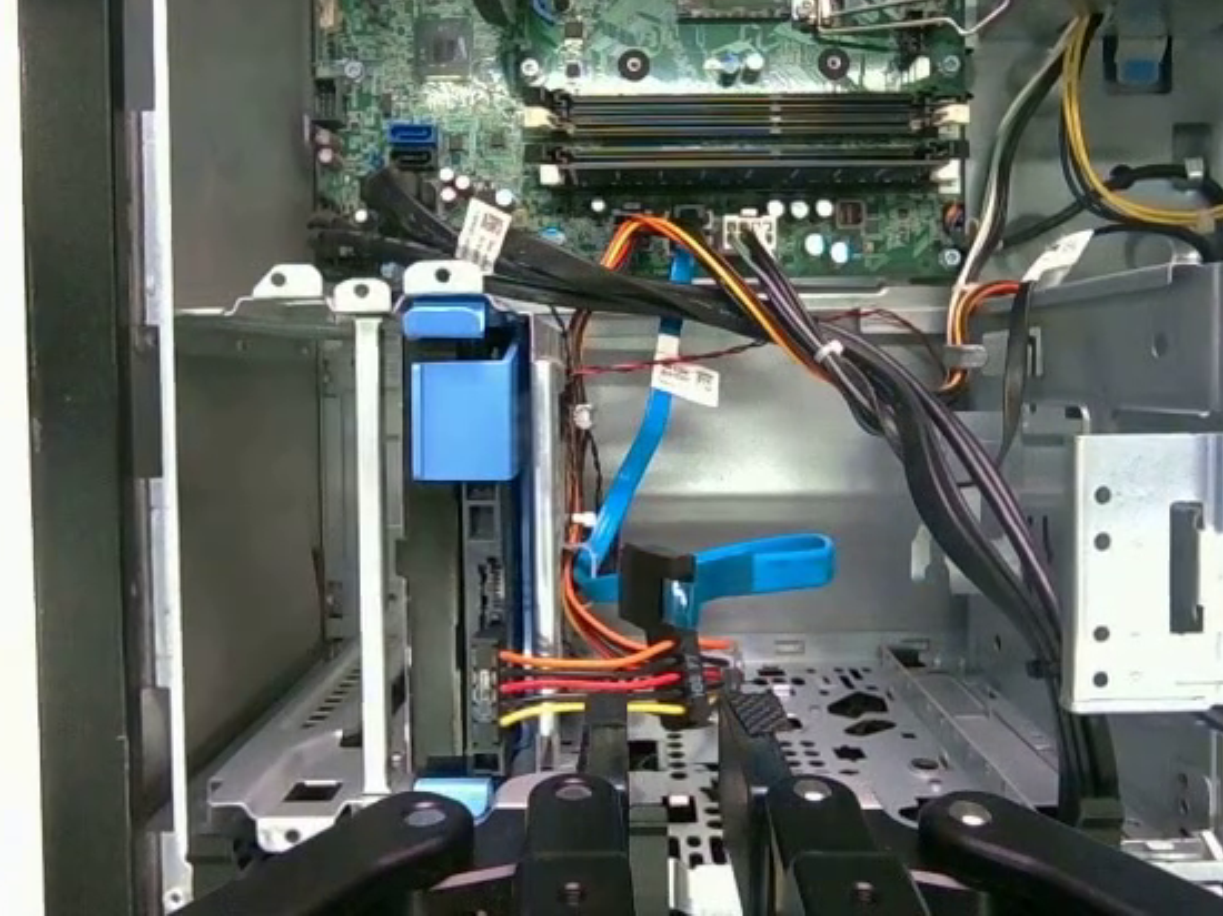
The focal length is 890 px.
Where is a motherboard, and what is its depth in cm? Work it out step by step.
Location: (579, 38)
Edge pixels: (314, 64), (968, 64)
Size in the image = 968 - 314 = 654 px
Real size ≈ 24.7 cm
Depth = focal length * real size / size in the image = 890 * 24.7 / 654 = 33.6 cm
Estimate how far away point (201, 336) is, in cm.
24.1
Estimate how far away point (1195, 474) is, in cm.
18.9
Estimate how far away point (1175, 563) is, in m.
0.190
